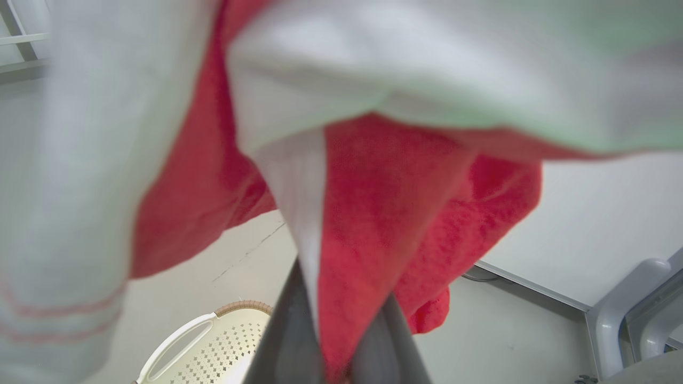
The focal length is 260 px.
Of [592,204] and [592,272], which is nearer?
[592,204]

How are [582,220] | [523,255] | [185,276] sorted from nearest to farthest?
1. [582,220]
2. [523,255]
3. [185,276]

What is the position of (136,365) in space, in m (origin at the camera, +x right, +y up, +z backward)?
(-0.356, -0.306, -0.437)

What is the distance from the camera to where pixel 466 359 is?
486 millimetres

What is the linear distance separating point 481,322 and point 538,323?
0.135 metres

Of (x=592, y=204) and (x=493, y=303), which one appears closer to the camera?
(x=592, y=204)

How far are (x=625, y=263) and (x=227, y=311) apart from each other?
66.7cm

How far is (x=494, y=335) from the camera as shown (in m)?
0.526

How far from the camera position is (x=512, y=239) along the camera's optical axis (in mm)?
518

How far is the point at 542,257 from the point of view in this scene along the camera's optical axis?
0.502 meters

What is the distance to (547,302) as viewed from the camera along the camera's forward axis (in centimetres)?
59.4

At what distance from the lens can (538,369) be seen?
1.563 feet

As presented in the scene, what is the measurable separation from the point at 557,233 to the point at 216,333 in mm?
600

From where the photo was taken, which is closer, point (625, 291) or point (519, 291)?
point (625, 291)

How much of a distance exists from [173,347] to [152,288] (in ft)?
0.977

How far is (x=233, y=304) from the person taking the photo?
380 millimetres

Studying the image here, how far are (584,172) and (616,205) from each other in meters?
0.074

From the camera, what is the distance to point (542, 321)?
0.555m

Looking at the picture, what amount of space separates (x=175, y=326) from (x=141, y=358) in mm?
70

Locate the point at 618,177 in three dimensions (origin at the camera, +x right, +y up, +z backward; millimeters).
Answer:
(425, 19, -379)

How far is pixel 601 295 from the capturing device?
0.478m

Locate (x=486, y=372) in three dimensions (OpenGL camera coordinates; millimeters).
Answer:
(272, -337, -469)

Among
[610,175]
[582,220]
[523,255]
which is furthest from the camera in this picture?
[523,255]
